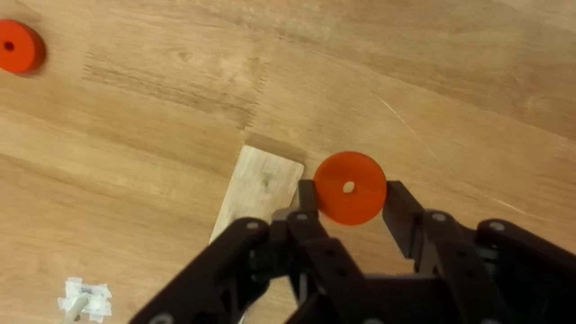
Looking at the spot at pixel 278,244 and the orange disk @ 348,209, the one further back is the orange disk @ 348,209.
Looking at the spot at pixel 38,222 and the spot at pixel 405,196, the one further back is the spot at pixel 38,222.
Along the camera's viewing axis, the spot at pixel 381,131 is 0.28 m out.
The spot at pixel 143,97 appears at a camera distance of 0.26 m.
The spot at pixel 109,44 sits 0.25 m from the camera.
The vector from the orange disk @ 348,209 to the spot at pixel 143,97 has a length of 0.19 m.
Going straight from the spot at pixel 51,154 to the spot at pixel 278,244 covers 0.25 m.
